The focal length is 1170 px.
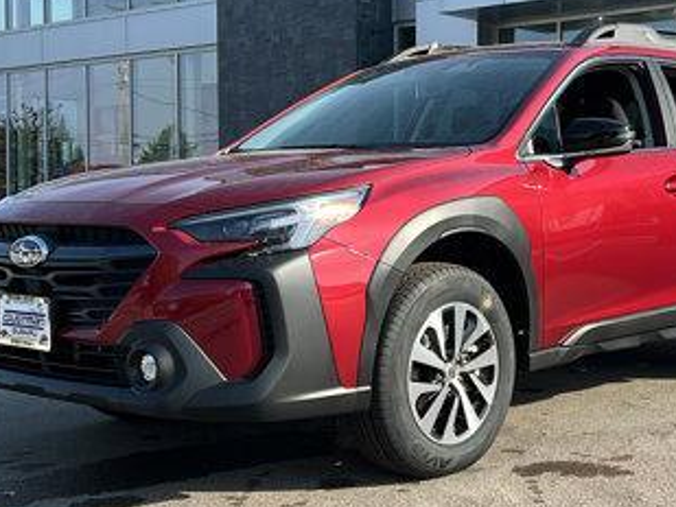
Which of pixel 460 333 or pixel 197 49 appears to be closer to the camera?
pixel 460 333

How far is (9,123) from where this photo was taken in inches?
1051

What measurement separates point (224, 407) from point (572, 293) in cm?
174

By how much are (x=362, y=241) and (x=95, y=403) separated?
109 cm

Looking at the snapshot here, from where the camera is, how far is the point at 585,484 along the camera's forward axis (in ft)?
14.4

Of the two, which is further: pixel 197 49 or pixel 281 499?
pixel 197 49

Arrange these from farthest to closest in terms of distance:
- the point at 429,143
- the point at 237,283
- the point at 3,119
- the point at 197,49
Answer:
1. the point at 3,119
2. the point at 197,49
3. the point at 429,143
4. the point at 237,283

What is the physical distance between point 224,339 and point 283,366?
22 centimetres

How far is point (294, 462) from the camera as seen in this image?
4.83 m

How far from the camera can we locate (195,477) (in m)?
4.63

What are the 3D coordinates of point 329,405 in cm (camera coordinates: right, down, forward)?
(-3, 53, 407)

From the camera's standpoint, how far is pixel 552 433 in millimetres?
5174

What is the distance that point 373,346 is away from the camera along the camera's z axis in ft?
13.7

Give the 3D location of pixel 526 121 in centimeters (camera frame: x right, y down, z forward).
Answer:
(80, -56, 494)

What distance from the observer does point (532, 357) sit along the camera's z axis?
4.85 meters

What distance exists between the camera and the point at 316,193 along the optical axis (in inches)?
162

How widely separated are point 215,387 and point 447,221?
1.09m

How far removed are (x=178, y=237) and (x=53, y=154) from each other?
72.6 ft

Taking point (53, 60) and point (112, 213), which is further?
point (53, 60)

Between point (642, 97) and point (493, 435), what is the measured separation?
202cm

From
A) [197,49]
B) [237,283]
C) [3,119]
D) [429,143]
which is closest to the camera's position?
[237,283]

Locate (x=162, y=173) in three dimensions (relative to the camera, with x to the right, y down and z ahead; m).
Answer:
(-0.70, -0.32, 4.77)

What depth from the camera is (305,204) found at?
410 cm
